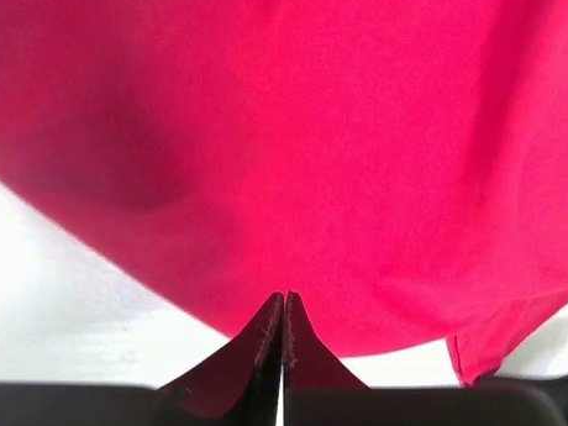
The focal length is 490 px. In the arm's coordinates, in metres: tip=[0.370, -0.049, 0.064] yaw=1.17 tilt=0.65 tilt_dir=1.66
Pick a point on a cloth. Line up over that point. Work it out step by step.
Cloth: pixel (396, 133)
Spot straight below the gripper: (209, 224)
Error right in the picture ≈ 0.091 m
Error up in the picture ≈ 0.018 m
Picture right, in the arm's axes = (cos(yaw), sin(yaw)) = (cos(1.17), sin(1.17)) = (0.390, 0.921)
Picture up, in the arm's axes = (-sin(yaw), cos(yaw)) = (-0.921, 0.390)
Move = error right × picture right + error up × picture up = 0.091 × (0.390, 0.921) + 0.018 × (-0.921, 0.390) = (0.019, 0.091) m
Target = tip + move = (0.370, -0.049) + (0.019, 0.091) = (0.389, 0.042) m
Length of the move = √(0.019² + 0.091²) = 0.093 m
Lined up before the move (within 0.02 m)? 0.093 ≥ 0.02, so no
